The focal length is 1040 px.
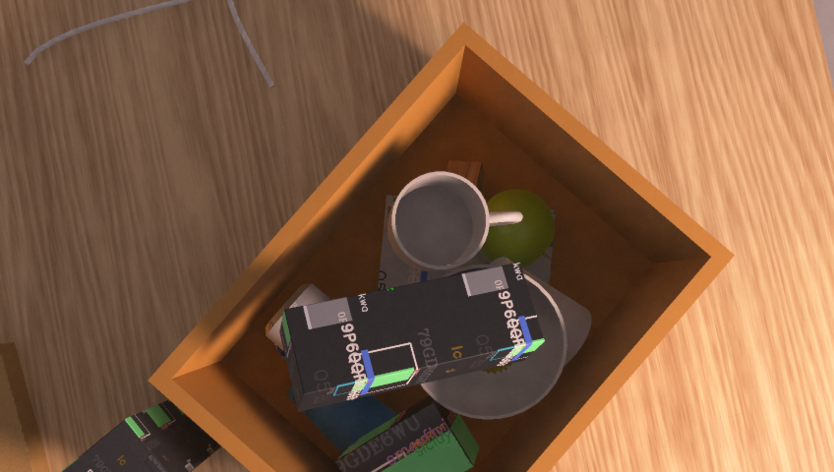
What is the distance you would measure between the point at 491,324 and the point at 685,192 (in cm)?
34.8

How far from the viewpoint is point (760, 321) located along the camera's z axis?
3.560 feet

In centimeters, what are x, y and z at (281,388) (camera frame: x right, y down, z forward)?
(-14.0, 15.9, 107.9)

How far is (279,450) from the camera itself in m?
0.93

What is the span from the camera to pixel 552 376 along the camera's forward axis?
92.0 cm

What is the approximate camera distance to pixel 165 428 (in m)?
0.96

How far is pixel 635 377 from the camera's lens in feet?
3.55

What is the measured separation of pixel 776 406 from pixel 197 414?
59.8 centimetres

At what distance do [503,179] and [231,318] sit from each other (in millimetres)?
339

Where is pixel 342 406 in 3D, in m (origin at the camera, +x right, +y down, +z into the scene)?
(-0.072, 0.167, 1.015)

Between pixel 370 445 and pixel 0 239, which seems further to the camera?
pixel 0 239

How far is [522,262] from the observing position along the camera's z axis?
100.1 cm

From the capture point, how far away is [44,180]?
1.09m

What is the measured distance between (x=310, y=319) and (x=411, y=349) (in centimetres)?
8.4

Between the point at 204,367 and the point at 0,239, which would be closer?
the point at 204,367

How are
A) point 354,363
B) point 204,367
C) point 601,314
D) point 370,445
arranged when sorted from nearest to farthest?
point 354,363
point 370,445
point 204,367
point 601,314

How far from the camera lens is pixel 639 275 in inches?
42.70
